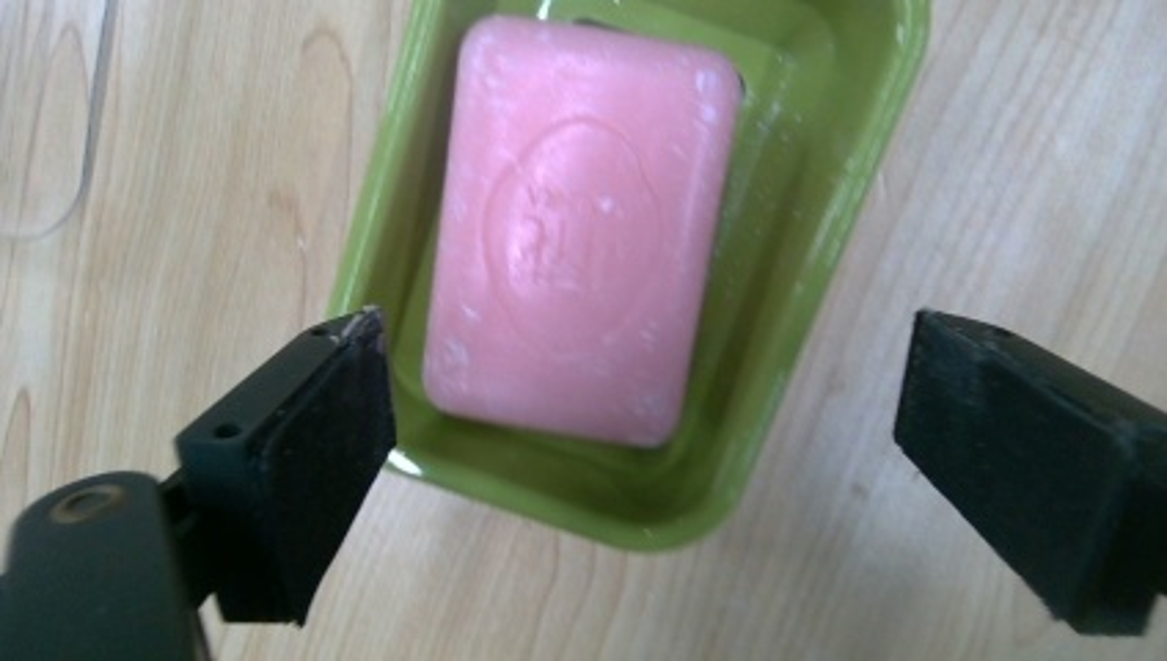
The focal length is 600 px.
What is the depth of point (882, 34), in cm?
10.8
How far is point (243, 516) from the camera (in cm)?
6.3
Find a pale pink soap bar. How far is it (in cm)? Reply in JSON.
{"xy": [598, 108], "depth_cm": 10.2}
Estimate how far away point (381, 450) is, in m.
0.092
